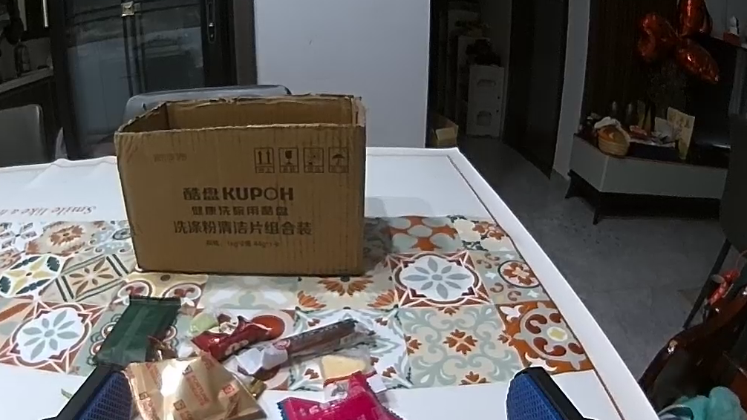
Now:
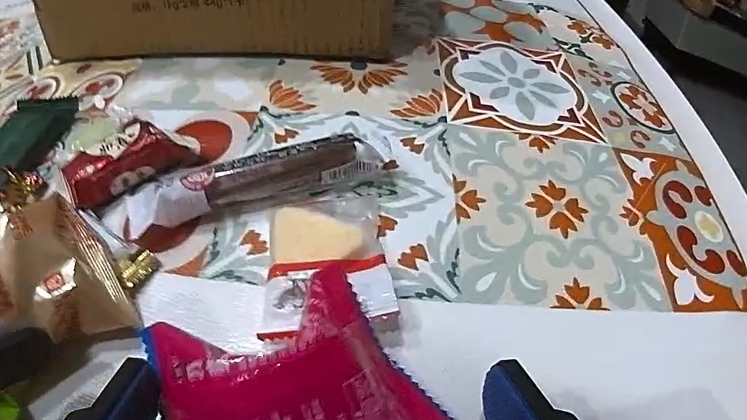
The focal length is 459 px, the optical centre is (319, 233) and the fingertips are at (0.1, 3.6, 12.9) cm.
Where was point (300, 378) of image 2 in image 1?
[355, 407]
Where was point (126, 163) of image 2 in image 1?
[235, 338]
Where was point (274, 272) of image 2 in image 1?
[327, 383]
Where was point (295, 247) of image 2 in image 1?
[334, 372]
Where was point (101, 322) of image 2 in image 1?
[247, 409]
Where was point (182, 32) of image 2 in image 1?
[238, 260]
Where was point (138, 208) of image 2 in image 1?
[247, 360]
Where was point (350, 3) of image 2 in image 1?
[340, 245]
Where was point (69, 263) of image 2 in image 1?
[233, 381]
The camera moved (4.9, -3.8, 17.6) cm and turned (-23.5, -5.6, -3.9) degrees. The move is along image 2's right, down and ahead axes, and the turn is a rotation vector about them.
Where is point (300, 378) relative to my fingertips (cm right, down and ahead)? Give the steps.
Match in image 1: (355, 407)
Lens distortion: too large to triangulate
Depth ≈ 10.0 cm
Right of the camera = (x - centre x) × depth / focal length = (300 - 319) × 10.0 / 459 = -0.4 cm
Down from the camera = (y - centre y) × depth / focal length = (378 - 233) × 10.0 / 459 = 3.2 cm
From the fingertips = (right, down, depth) - fingertips = (-0.4, 3.2, 10.0) - (0.1, 3.6, 12.9) = (-0.5, -0.4, -2.9) cm
Is that point where the fingertips would close? maybe
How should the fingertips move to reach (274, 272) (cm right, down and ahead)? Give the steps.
Match in image 1: (327, 383)
Lens distortion: small
Corrected for the turn = (327, 383) rotated by (23.5, 5.6, 3.9) degrees = (368, 192)
Disparity in x = 368 - 274 = 94 px
Pixels from centre = 368 - 319 = 49 px
Depth = (focal length × move right - pixels from centre × move ahead) / disparity = (459 × 4.9 - 49 × 17.6) / 94 = (2249.1 - 862.4) / 94 = 1386.7 / 94 = 14.8 cm
Right of the camera = (x - centre x) × depth / focal length = (274 - 319) × 14.8 / 459 = -1.5 cm
Down from the camera = (y - centre y) × depth / focal length = (272 - 233) × 14.8 / 459 = 1.3 cm
From the fingertips = (right, down, depth) - fingertips = (-1.5, 1.3, 14.8) - (0.1, 3.6, 12.9) = (-1.6, -2.3, 1.9) cm
Is that point where the fingertips would close? no
